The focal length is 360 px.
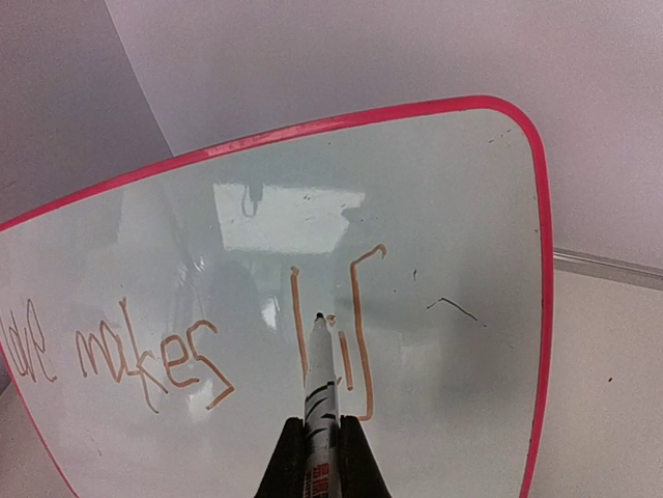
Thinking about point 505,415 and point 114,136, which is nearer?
point 505,415

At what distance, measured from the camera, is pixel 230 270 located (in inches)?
6.38

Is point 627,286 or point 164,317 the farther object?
point 627,286

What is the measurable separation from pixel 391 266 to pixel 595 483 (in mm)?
290

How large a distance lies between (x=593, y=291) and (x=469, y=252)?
0.335m

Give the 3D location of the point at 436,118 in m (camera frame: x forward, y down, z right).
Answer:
(0.128, -0.051, 0.043)

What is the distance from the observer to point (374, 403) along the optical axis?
0.161m

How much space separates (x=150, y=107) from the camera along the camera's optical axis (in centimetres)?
65.3

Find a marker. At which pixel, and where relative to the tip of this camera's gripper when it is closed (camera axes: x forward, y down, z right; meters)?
(321, 374), offset (0.016, -0.011, -0.003)

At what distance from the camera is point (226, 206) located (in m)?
0.155

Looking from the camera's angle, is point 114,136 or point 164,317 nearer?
point 164,317

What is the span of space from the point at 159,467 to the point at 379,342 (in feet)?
0.652

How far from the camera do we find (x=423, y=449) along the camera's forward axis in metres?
0.161

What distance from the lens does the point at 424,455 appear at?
0.161 meters

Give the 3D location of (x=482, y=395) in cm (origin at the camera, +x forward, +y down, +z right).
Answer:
(14.8, 6.9, 7.4)

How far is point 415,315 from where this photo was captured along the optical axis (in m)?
0.148

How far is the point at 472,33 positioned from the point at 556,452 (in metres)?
0.417

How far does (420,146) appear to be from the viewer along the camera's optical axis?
0.432ft
